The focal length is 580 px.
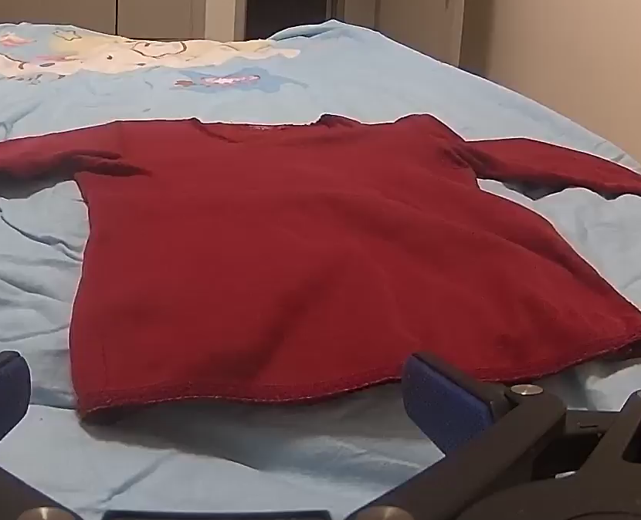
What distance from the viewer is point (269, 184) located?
0.532 meters

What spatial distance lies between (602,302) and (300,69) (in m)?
0.992

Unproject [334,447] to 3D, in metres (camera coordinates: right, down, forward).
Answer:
(0.010, 0.100, 0.298)

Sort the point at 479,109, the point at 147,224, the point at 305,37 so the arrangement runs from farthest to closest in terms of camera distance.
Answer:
the point at 305,37
the point at 479,109
the point at 147,224

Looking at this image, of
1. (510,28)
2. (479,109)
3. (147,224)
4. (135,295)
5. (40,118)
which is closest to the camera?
(135,295)

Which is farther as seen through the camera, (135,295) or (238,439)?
(135,295)

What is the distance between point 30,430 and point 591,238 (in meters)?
0.536

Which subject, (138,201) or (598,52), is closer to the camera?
(138,201)

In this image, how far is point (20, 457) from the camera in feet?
0.785

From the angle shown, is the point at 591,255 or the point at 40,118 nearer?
the point at 591,255

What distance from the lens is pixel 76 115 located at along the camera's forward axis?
0.768 meters

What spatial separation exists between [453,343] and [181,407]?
17.2cm

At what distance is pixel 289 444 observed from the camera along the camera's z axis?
0.294 m

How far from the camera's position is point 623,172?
724 mm

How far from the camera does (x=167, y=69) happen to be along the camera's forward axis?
121.8 centimetres

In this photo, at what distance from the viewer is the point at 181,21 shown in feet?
9.791

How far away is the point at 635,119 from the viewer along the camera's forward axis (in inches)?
74.31

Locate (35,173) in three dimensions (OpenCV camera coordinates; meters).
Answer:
(-0.265, -0.079, 0.490)

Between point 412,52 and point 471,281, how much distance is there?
114.4cm

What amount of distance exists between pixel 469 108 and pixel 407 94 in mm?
127

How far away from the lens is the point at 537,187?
2.168 feet

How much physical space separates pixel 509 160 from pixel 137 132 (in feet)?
1.487

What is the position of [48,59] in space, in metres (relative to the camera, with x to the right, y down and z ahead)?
(-0.733, -0.549, 1.389)
